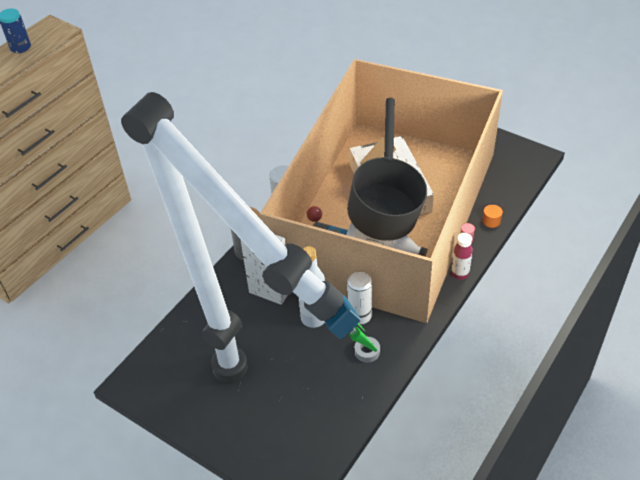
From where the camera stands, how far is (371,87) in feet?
7.557

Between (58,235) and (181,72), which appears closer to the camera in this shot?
(58,235)

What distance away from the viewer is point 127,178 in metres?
3.650

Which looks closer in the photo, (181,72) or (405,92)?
(405,92)

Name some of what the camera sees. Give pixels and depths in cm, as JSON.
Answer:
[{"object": "can", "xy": [360, 295], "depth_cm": 187.5}, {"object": "bottle", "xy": [462, 257], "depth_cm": 197.6}]

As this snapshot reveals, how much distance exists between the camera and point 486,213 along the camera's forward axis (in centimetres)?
212.7

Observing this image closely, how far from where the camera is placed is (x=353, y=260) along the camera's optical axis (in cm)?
189.2

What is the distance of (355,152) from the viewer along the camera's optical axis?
2.247 m

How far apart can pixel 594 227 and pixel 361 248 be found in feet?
5.929

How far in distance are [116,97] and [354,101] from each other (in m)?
1.996

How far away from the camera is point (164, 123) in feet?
4.533

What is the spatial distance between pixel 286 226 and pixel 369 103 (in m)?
0.605

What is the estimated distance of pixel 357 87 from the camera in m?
2.322

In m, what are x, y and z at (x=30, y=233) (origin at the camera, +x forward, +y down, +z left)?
(3.140, -0.024, 1.064)

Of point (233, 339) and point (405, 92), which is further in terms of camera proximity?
point (405, 92)

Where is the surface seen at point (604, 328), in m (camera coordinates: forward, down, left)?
(2.555, 0.265, -0.850)

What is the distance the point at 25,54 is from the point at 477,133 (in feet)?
5.090

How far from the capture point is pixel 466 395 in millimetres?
2883
